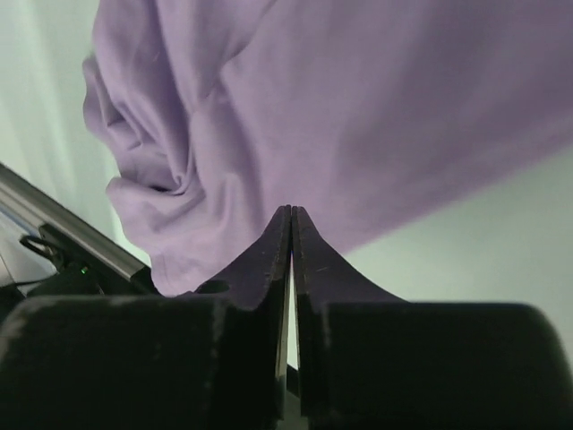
At what distance from the camera does the metal rail located at column 54, row 216 appear? (in millimetres)
362

Tell me how far it is between the cloth located at column 358, row 107 and the metal rail located at column 54, row 216. (in millimetres)
342

Say which is more distant from the camera: the cloth located at column 358, row 107 or the point at column 263, row 124.
point at column 263, row 124

I'm trying to figure out if the point at column 35, row 15 or the point at column 372, row 74 is closer to the camera. Which?
point at column 372, row 74

From this vantage point, how far off is the point at column 34, row 14? (in millimetres)
268

What's the camera's distance to the point at column 464, row 291? (in millimetres)
172

Now find how far the point at column 372, row 74 is from the point at column 287, row 48. (in millimetres)
44

